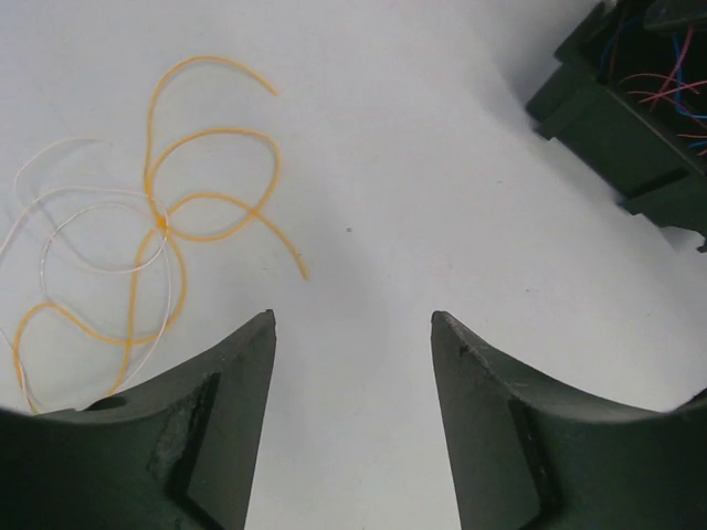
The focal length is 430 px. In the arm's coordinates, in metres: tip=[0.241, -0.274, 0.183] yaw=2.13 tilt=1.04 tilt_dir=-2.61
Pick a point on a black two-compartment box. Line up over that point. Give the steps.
Black two-compartment box: pixel (634, 142)
Where the gripper would land: (343, 328)
Gap right in the image ≈ 0.195 m
Gap up in the image ≈ 0.122 m
Image right, in the arm's axes = (cos(yaw), sin(yaw)) = (cos(2.13), sin(2.13)) = (-0.531, 0.848)
Image up, in the arm's axes = (-sin(yaw), cos(yaw)) = (-0.848, -0.531)
Move = gap right · image right + gap up · image up = 0.195 · (-0.531, 0.848) + 0.122 · (-0.848, -0.531) = (-0.207, 0.101) m
Target = tip + move = (0.241, -0.274) + (-0.207, 0.101) = (0.034, -0.173) m
Distance to move = √((-0.207)² + 0.101²) = 0.230 m
Lined up to begin with (within 0.02 m)? 0.230 ≥ 0.02, so no
